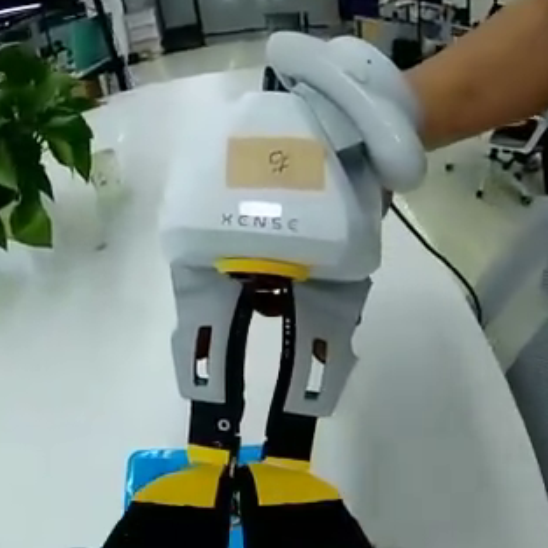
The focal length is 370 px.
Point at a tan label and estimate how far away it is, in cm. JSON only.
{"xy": [258, 163], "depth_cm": 9.2}
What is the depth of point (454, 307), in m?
0.373
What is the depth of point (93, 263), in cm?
52.3
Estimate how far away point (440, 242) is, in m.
1.524
